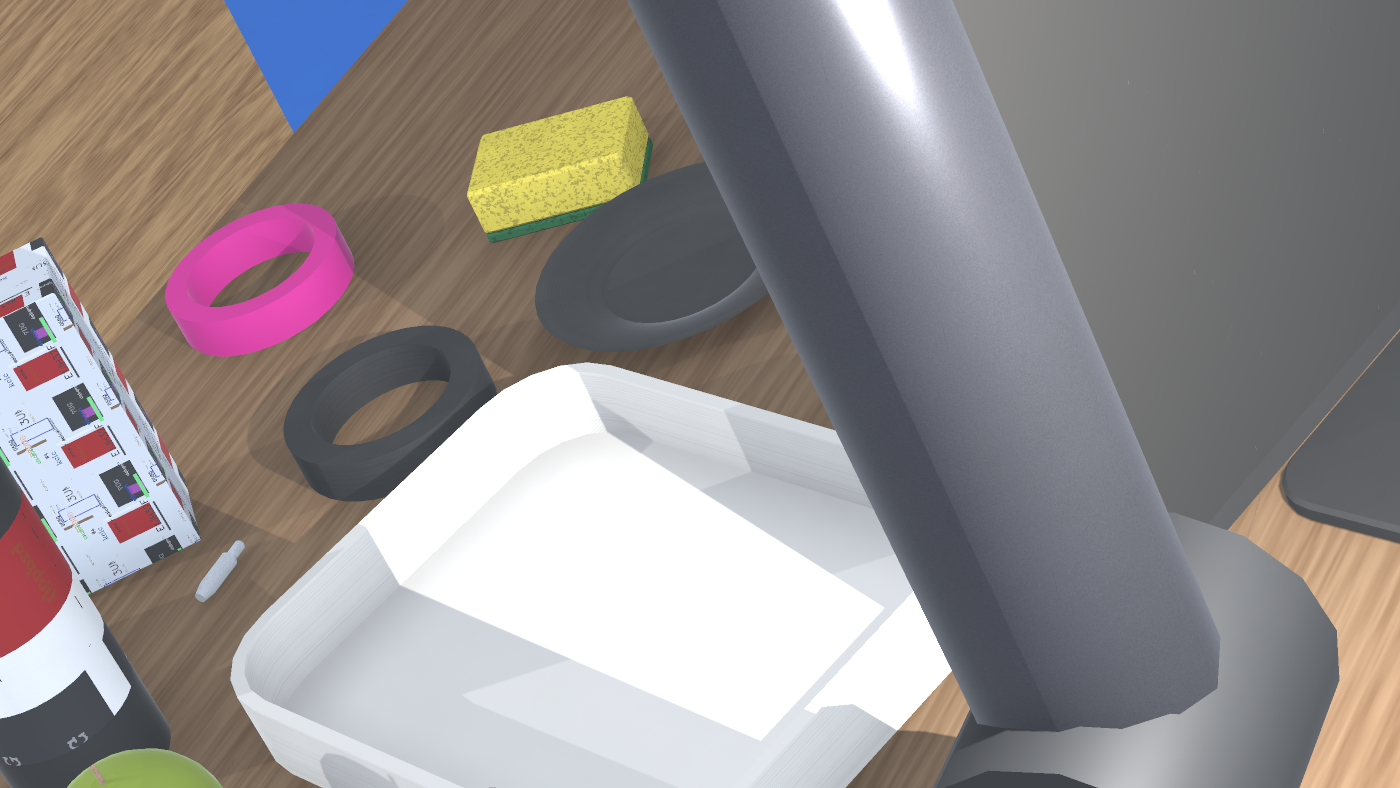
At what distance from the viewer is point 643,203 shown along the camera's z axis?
1.768m

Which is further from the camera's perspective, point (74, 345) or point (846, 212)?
point (74, 345)

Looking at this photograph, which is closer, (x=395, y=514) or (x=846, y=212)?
(x=846, y=212)

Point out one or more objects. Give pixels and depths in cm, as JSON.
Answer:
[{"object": "plug", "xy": [219, 572], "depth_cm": 165.5}, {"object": "tray", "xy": [600, 607], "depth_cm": 153.1}]

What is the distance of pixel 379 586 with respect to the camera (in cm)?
159.1

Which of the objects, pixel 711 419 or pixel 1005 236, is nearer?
pixel 1005 236

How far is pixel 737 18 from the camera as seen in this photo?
0.897 m

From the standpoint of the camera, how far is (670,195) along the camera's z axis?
1766 millimetres

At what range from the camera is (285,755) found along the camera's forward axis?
59.54 inches

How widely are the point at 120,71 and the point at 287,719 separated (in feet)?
6.556

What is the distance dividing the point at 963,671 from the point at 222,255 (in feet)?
2.985

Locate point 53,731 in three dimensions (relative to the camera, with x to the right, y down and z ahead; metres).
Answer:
(-0.289, 0.151, 1.520)

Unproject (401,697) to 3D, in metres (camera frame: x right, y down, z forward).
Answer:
(-0.134, 0.137, 1.533)

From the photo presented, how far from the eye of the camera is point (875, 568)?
4.862 ft

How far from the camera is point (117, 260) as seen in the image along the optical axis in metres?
3.397

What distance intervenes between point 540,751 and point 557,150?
1.424ft

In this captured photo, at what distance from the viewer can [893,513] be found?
101.0 centimetres

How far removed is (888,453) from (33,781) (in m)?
0.674
